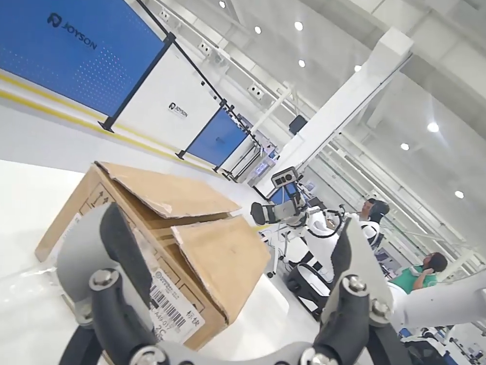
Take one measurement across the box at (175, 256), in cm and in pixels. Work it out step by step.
True size ≈ 24.6 cm
Edges: (74, 190), (245, 302)
Size in pixels = √((245 − 74)² + (302 − 190)²) = 204 px
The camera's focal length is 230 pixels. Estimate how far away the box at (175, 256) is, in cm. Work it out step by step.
Distance = focal length × true size ÷ size in pixels = 230 × 24.6 ÷ 204 = 27.7 cm
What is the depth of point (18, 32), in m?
1.399
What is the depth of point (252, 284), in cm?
33.8
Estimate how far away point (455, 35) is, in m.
3.388
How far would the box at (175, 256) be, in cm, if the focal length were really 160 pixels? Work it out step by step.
Distance = focal length × true size ÷ size in pixels = 160 × 24.6 ÷ 204 = 19.3 cm
